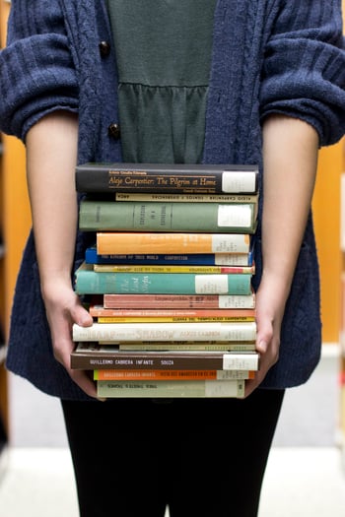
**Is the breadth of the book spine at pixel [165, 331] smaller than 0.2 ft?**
Yep

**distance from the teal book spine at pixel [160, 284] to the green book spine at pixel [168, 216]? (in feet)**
0.3

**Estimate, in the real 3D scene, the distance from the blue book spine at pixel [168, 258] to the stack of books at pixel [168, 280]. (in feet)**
0.1

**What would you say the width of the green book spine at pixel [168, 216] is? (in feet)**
0.1

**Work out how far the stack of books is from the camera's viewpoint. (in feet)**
4.3

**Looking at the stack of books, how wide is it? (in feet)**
0.7

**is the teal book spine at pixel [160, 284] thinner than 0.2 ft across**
Yep

